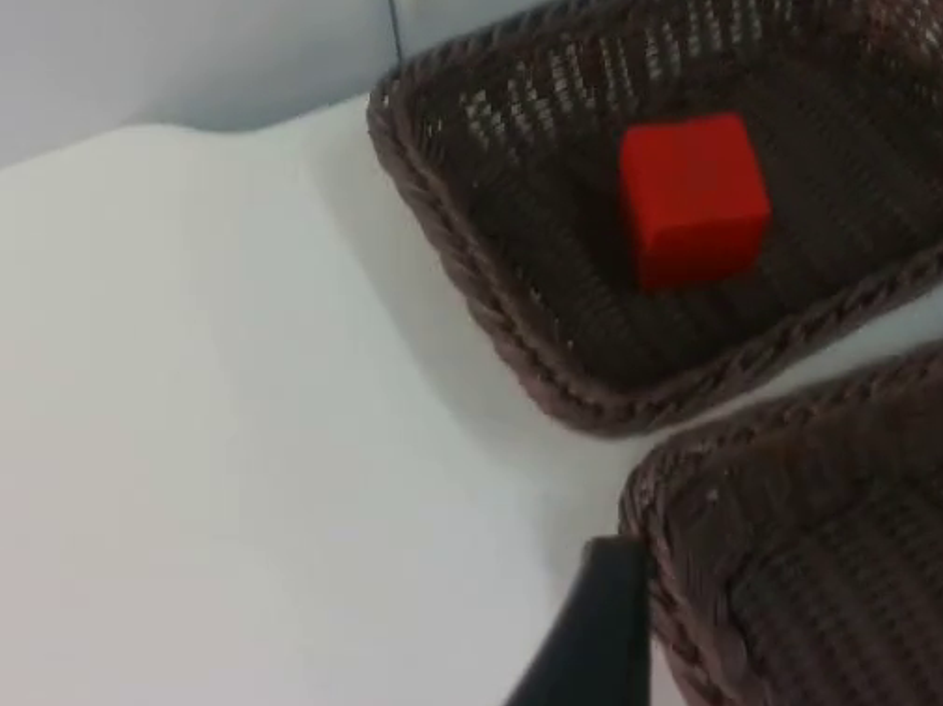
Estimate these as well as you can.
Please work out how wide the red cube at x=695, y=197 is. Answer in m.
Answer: 0.054 metres
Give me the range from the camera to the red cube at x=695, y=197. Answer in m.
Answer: 0.440 metres
